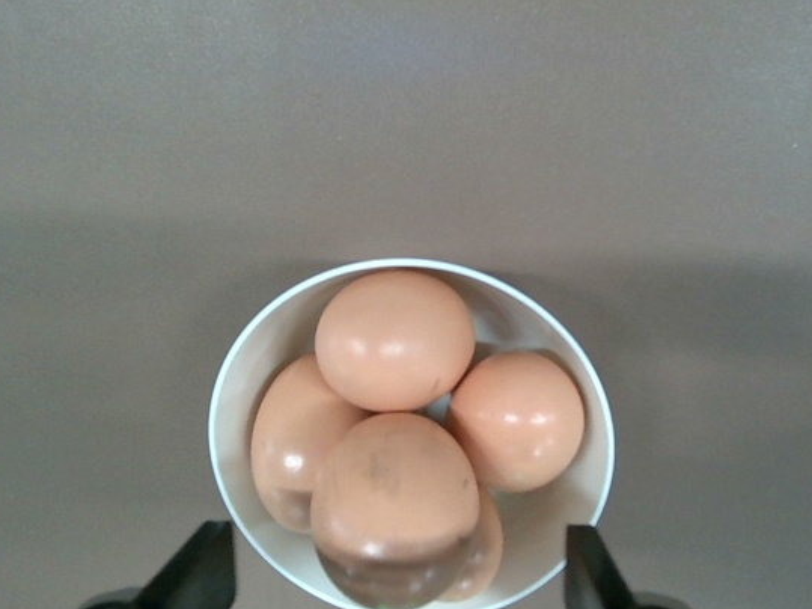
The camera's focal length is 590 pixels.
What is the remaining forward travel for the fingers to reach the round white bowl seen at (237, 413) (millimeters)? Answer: 11 mm
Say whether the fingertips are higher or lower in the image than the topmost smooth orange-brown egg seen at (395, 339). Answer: lower
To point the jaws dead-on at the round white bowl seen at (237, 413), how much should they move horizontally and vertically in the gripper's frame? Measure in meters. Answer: left: 0.049 m and up: 0.033 m
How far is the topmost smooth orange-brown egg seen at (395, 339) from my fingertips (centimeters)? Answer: 5.8 cm
